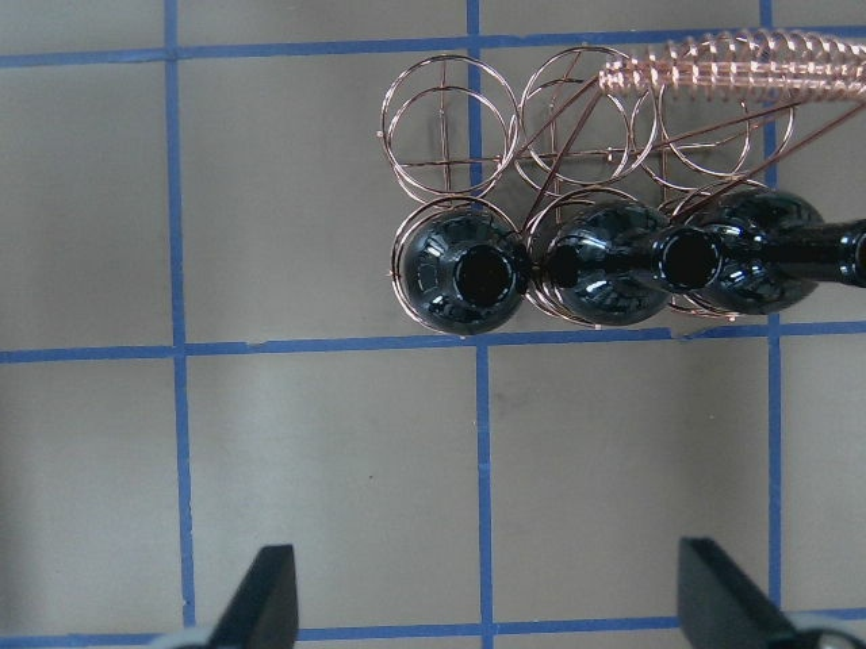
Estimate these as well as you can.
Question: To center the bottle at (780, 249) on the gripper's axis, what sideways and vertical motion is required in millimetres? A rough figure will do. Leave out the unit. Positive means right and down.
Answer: [155, -82]

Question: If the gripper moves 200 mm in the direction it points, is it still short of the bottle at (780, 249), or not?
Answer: nope

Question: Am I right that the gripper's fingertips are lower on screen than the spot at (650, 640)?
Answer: nope

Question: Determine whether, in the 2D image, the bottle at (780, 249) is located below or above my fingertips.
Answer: above

